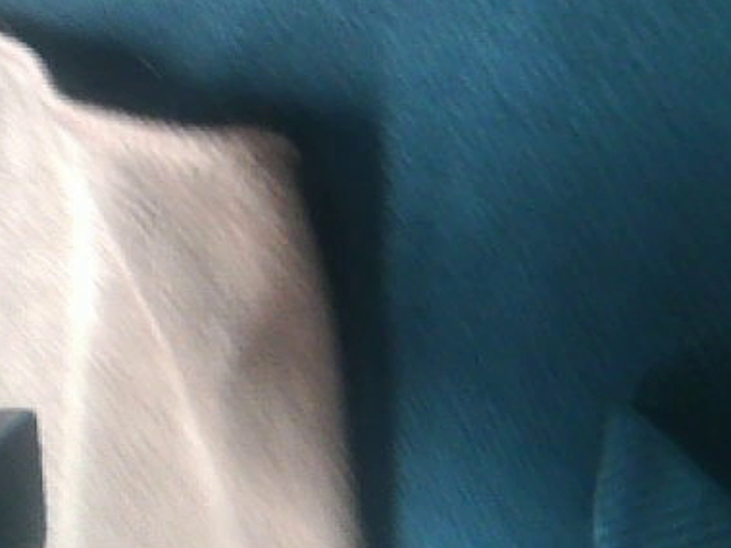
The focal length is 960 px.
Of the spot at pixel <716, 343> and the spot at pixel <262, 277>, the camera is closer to the spot at pixel <716, 343>.
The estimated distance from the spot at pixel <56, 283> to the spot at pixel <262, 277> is 0.051 m.
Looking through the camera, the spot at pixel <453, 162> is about 0.123 m away.
